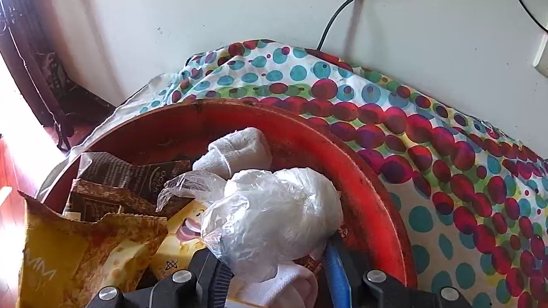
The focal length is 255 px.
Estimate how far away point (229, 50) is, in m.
0.372
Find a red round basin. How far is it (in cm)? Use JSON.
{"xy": [374, 182], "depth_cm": 17.8}
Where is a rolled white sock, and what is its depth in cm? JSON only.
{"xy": [236, 147], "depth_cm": 20.6}
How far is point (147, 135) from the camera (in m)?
0.246
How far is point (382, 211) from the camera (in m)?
0.166
